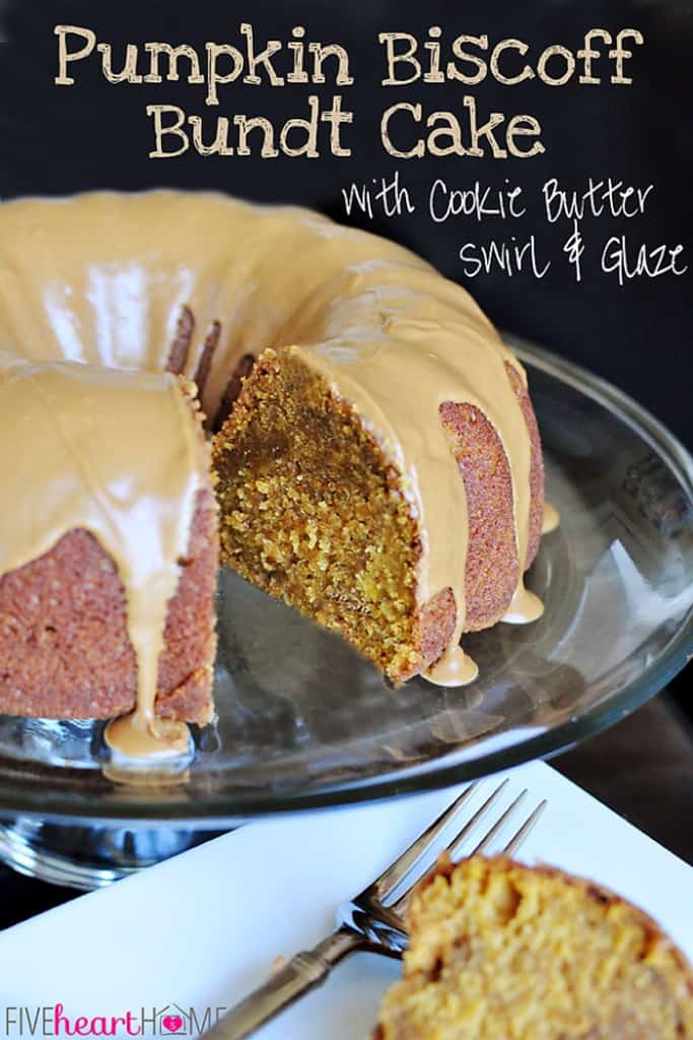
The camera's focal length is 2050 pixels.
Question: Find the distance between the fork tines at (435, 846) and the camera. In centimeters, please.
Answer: approx. 50.7 cm

